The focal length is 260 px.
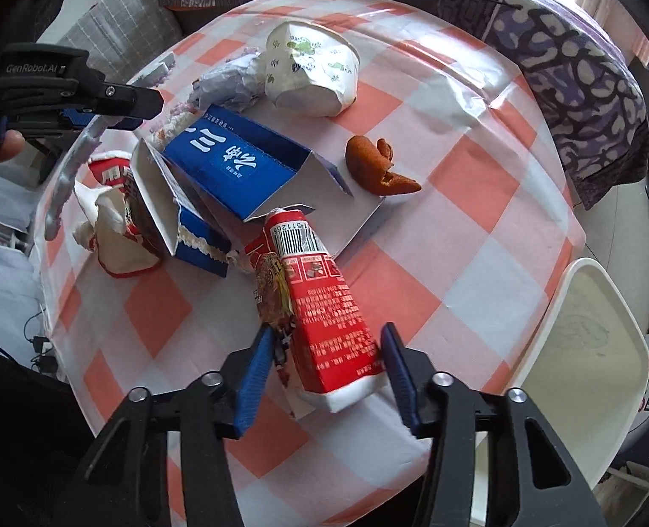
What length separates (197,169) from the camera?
0.141 meters

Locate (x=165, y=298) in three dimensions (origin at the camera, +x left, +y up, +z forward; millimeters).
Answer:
(115, -25, 164)

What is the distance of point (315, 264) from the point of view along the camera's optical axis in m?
0.117

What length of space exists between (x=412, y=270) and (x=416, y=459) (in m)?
0.120

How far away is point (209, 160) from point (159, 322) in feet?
0.389

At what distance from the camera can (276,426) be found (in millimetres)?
136

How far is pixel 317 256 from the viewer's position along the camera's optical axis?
0.119 metres

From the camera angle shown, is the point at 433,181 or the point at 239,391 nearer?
the point at 239,391

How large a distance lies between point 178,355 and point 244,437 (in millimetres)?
71

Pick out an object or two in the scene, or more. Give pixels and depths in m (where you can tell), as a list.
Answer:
- white bin (593,349)
- blue box (236,166): 0.139 m
- snack wrapper (272,285): 0.118 m
- flattened red carton (330,311): 0.109 m

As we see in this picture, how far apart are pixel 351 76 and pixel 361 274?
0.492ft

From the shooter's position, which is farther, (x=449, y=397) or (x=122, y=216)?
(x=122, y=216)

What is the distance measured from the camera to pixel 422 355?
9.0 cm

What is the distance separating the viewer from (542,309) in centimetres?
12.9

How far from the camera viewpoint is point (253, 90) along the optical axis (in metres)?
0.170

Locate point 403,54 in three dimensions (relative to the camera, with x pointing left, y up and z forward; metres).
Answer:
(-0.075, 0.202, 0.184)

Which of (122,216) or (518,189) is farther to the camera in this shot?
(518,189)

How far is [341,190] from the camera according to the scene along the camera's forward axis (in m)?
0.144
